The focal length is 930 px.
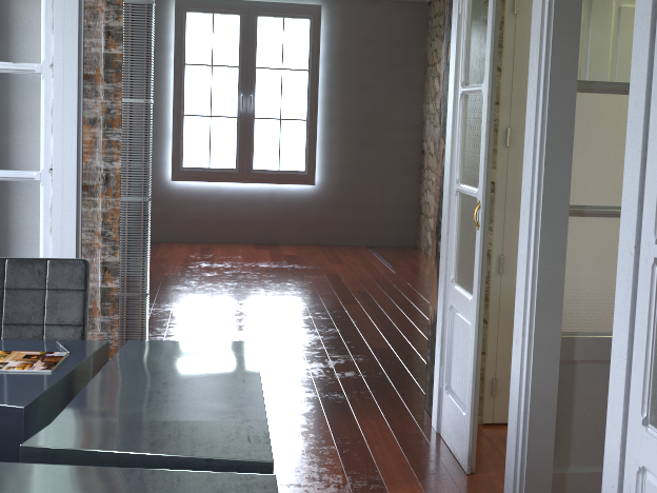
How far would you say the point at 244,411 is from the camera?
253 cm

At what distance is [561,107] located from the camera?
3052 millimetres

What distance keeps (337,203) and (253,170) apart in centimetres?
104

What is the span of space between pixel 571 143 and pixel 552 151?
0.07 metres

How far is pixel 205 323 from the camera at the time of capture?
21.3ft

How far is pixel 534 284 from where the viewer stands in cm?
314

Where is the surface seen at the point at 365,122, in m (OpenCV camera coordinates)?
(0.42, -1.40, 10.52)

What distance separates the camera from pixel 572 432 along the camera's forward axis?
3.34 metres

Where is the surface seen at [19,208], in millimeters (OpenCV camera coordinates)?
(-1360, -171, 4176)

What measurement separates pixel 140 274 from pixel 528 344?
1639mm

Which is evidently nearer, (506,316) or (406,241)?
(506,316)

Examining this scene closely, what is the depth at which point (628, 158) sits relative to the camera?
2357mm

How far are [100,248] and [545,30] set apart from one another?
2.00 meters

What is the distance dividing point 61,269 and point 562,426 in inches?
73.4

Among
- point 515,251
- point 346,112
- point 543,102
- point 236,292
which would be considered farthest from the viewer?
point 346,112

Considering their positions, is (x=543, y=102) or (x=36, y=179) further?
(x=36, y=179)

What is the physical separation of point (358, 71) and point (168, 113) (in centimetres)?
215

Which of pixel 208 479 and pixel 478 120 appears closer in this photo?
pixel 208 479

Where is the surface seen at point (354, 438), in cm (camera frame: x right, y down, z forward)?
(12, 88, 429)

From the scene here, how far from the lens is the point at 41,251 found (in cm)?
387

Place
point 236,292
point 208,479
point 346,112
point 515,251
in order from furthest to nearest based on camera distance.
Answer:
point 346,112, point 236,292, point 515,251, point 208,479

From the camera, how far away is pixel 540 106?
10.0 ft

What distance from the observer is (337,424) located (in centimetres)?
448
